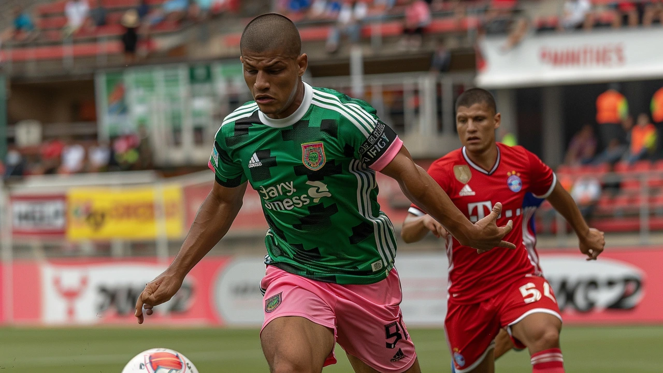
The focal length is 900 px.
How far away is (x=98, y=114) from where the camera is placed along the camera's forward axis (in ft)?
93.3

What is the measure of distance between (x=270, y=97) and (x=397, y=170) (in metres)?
0.75

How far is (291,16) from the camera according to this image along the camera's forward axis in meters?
25.9

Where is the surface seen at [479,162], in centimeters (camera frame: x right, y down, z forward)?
(106, -17, 643)

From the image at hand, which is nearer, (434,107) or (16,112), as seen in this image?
(434,107)

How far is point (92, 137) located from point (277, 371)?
23.7m

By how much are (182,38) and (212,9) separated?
1.31 metres

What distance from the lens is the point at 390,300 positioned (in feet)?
16.5

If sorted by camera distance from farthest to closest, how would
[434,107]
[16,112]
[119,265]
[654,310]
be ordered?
[16,112] > [434,107] > [119,265] > [654,310]

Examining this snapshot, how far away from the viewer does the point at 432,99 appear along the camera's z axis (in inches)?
824

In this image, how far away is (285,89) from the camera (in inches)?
178

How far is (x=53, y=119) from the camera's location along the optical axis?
3234cm

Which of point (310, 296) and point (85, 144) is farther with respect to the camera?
point (85, 144)

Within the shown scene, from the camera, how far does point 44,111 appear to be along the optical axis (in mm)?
31812

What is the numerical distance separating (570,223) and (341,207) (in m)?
2.44

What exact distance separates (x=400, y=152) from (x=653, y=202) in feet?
39.1

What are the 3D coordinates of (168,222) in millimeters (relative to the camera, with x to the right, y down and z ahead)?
(-2915, 642, 16047)

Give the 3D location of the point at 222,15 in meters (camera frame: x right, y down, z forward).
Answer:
(-3.31, -5.21, 27.41)

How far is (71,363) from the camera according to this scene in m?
11.0

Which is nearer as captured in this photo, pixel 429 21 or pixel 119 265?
pixel 119 265

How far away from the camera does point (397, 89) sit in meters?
21.1

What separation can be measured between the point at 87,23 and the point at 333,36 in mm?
9721

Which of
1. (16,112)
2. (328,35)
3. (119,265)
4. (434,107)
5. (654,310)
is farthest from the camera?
(16,112)
